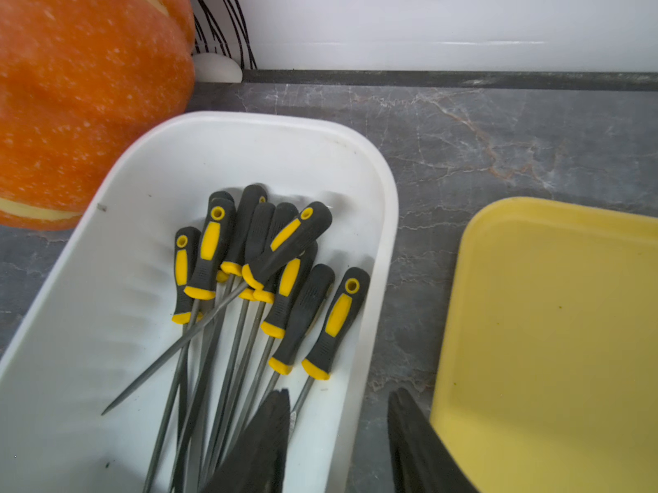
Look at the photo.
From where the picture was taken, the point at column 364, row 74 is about twenty-five centimetres away.
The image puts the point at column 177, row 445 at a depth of sixteen centimetres.
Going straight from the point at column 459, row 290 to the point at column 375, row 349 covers six centimetres.
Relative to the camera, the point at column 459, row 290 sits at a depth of fifteen centimetres.
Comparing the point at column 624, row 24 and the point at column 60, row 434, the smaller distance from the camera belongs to the point at column 60, row 434.
